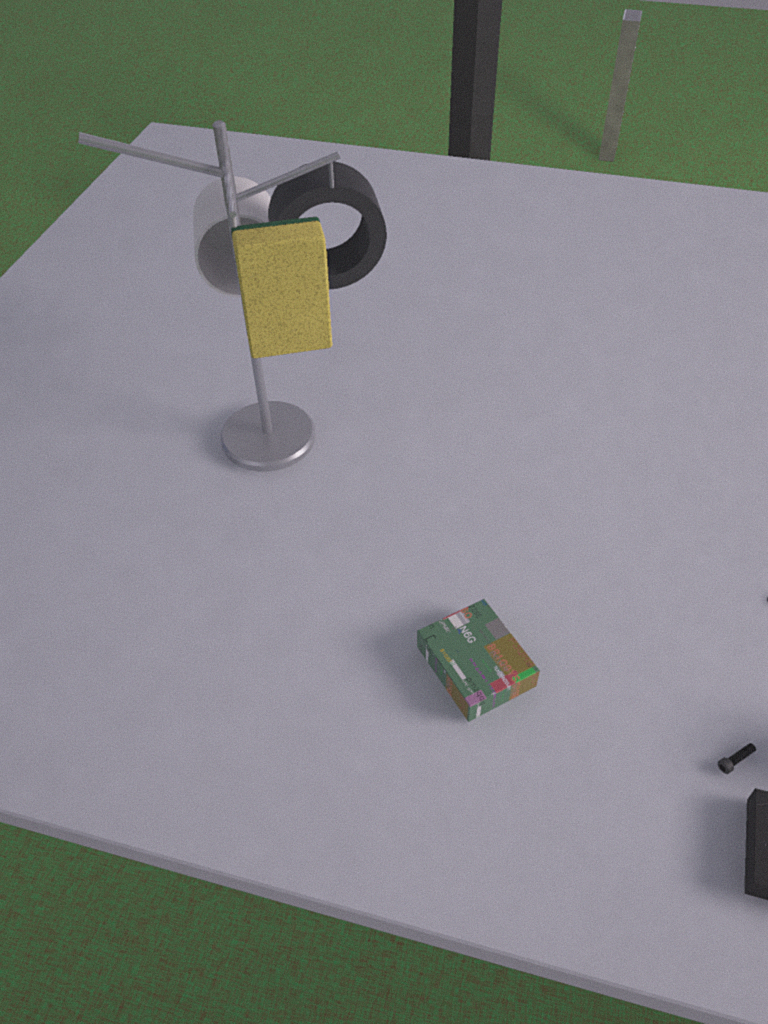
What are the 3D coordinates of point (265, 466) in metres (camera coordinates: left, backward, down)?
(0.128, -0.950, -0.049)

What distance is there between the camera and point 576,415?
1011 mm

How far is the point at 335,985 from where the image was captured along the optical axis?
58.18 inches

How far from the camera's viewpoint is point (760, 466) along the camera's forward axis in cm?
95.3

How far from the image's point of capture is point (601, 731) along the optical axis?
2.458 feet

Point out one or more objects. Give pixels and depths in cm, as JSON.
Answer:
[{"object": "sponge", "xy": [283, 286], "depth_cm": 68.2}]

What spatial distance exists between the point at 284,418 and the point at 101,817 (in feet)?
1.540

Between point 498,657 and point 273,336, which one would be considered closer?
point 273,336

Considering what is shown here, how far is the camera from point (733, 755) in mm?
723

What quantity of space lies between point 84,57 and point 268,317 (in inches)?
161.26

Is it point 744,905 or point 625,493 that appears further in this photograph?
point 625,493

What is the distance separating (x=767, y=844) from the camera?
660mm

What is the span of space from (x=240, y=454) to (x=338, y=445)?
10.9 centimetres

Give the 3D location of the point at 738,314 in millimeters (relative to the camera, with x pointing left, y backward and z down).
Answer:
(-457, -1133, -255)

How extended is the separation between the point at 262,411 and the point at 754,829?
0.613 m

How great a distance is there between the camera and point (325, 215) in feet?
4.299

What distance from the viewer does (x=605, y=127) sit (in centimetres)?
324.0

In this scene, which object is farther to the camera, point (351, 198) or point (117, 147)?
point (351, 198)
